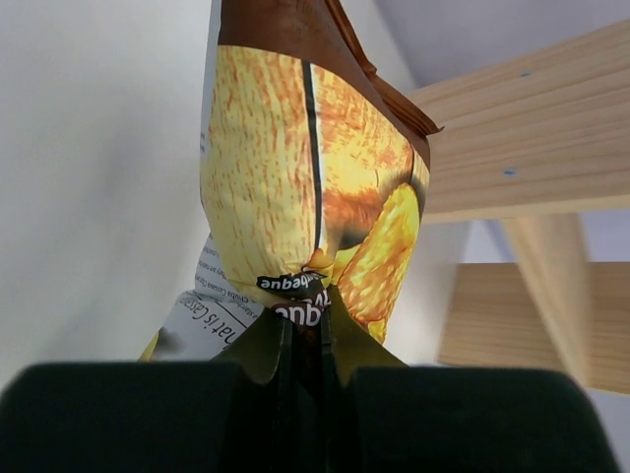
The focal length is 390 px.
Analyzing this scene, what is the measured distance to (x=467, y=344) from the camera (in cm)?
64.0

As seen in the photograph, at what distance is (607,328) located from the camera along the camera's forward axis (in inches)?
21.06

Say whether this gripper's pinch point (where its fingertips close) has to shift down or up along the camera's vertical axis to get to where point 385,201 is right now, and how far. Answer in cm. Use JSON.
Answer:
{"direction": "up", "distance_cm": 3.3}

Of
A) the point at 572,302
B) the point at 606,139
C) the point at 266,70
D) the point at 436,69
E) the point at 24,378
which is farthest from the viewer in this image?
the point at 436,69

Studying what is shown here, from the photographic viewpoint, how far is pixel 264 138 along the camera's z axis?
0.351 feet

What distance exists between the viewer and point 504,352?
59.8cm

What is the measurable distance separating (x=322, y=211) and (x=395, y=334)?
1.598ft

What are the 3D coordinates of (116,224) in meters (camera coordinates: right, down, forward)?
(-0.146, -0.012, 0.279)

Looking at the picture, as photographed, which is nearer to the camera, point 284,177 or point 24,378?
point 24,378

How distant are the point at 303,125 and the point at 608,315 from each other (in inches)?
24.52

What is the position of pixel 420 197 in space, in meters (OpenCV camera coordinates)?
(0.044, -0.018, 0.160)

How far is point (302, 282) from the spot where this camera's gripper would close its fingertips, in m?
0.041

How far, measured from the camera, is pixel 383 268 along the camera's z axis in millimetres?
148

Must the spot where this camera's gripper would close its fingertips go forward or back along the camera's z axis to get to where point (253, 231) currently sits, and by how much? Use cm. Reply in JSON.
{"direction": "back", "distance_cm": 3.9}

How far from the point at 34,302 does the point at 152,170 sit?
0.399 ft

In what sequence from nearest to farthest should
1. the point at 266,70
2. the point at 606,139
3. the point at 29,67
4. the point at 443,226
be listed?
the point at 266,70, the point at 29,67, the point at 606,139, the point at 443,226

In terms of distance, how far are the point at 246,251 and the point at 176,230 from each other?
0.223 meters

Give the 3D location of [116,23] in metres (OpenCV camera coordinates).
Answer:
(-0.150, -0.162, 0.284)

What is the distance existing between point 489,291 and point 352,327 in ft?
2.132

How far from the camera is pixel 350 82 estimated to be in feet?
0.383

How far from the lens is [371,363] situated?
0.073 metres

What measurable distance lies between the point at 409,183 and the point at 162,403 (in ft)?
0.428

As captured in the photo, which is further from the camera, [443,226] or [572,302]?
[443,226]

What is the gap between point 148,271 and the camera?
0.968 ft

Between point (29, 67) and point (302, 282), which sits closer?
point (302, 282)

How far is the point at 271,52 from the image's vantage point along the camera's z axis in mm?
104

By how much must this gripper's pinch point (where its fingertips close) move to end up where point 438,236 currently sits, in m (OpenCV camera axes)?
(0.222, -0.025, 0.542)
